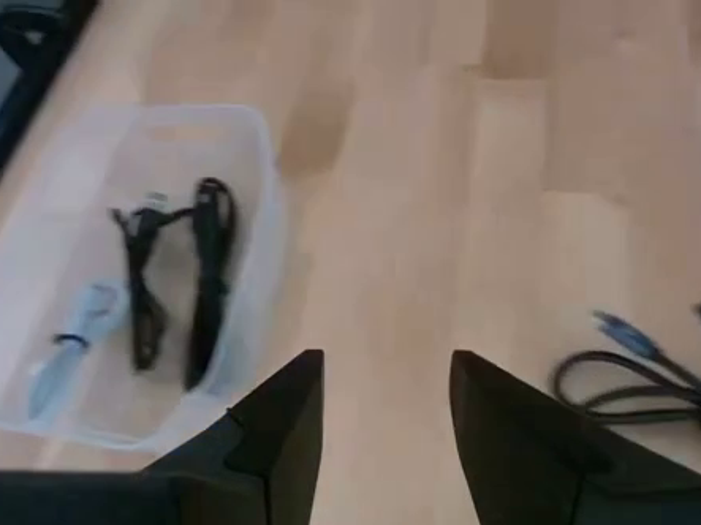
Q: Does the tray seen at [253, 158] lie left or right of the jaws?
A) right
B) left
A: B)
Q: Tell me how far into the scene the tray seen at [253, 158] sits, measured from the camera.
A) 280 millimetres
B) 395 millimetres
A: B)
